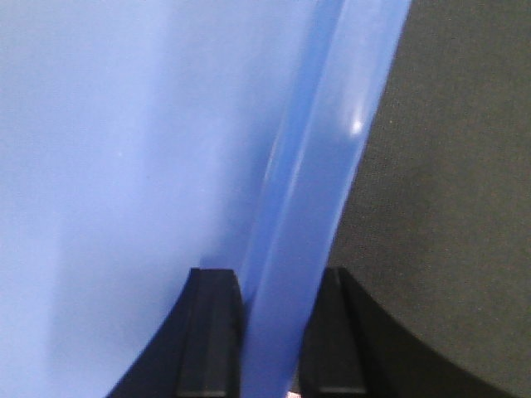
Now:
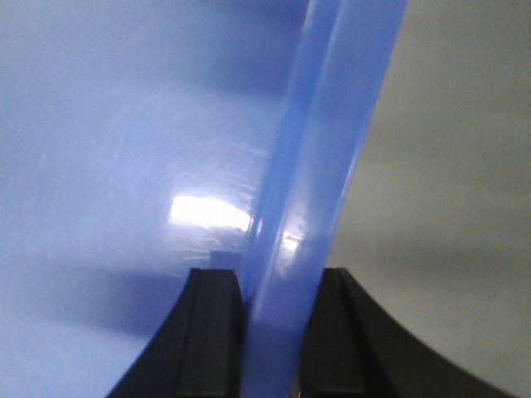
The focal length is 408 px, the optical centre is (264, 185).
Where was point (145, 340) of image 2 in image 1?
[146, 338]
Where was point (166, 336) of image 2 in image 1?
on the gripper
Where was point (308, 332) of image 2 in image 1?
on the gripper
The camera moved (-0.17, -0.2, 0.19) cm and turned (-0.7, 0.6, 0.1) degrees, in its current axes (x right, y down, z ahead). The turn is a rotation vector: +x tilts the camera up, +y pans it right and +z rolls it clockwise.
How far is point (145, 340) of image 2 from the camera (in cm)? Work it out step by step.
In image 1: (146, 338)
Lens distortion: small
Corrected for the turn = (146, 338) rotated by (0.7, -0.6, -0.1) degrees = (142, 333)
Shift in y = 333 - 340 = -7 px, too small to triangulate
Estimated depth ~ 15.9 cm
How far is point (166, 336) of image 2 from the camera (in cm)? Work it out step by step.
In image 1: it moves with the camera, so can't triangulate
Estimated depth ~ 8.0 cm
